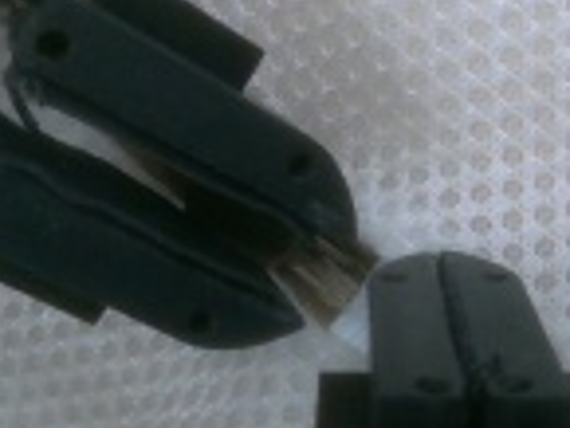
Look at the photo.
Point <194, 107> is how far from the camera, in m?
Approximately 0.083 m.
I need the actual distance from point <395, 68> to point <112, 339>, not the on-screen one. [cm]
Close to 5.1 cm.
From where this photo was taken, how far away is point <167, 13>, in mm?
Maybe 87 mm.
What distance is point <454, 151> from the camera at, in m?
Estimated at 0.107 m.
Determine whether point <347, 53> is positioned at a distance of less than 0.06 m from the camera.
No
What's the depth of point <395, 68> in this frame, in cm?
Looks like 11.0 cm.
